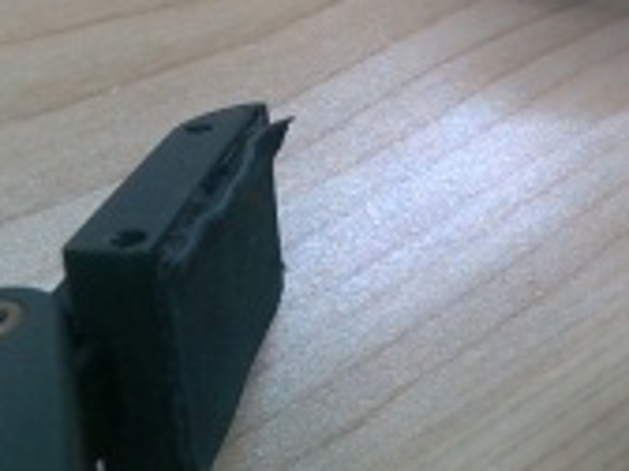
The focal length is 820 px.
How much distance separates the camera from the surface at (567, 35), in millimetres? 139 mm
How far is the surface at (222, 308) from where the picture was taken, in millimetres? 82 mm
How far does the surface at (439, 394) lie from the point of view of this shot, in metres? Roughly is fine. 0.11 m
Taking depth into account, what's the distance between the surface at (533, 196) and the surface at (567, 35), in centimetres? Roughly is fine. 4 cm
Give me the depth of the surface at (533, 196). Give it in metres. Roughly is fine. 0.12 m
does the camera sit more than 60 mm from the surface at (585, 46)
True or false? true
